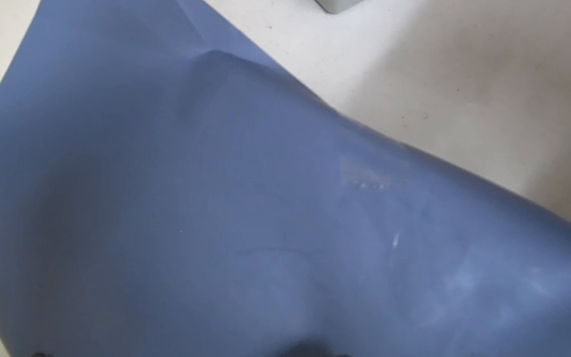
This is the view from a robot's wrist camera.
What's the range from the camera to the point at (64, 253)?
Roughly 11.5 cm
What's the range from the camera to the point at (276, 176)?
Roughly 11.8 cm
What's the range from the camera to the point at (105, 197)?
Roughly 11.9 cm
What's the range from the camera to the point at (122, 153)?
Roughly 12.2 cm
